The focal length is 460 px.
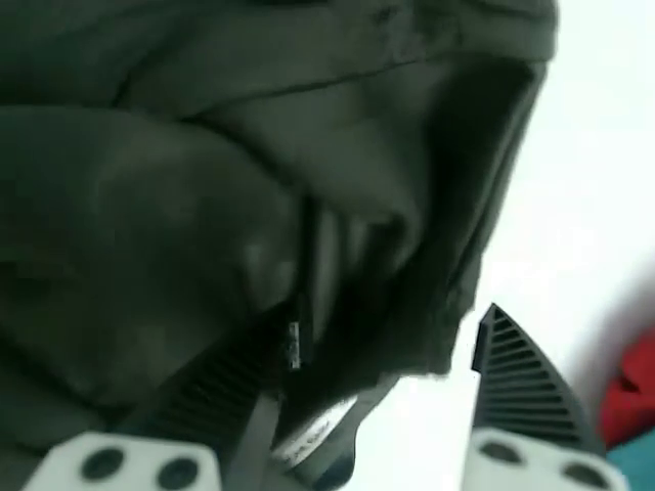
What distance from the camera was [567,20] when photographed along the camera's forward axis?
11.1cm

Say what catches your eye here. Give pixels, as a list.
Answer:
- dark shirt (307, 184)

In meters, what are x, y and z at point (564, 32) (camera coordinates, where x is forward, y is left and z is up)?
(0.112, -0.055, 0.052)

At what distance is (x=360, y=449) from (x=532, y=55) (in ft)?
0.47

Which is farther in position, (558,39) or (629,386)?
(629,386)

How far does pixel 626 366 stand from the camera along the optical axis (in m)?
0.14

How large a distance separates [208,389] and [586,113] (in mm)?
113

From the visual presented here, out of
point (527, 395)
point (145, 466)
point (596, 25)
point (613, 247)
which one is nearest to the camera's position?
point (145, 466)

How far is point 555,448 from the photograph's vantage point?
0.08 meters

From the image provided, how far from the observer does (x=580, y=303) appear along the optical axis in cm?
14.3

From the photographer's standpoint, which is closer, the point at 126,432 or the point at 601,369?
the point at 126,432

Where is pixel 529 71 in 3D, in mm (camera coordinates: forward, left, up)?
(111, -46, 42)

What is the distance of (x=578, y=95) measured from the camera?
0.12m

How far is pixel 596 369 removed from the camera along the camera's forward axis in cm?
15.4

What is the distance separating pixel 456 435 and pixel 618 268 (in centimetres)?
8.2

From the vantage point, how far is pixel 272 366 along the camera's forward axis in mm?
104

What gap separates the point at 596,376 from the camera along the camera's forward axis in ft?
0.51
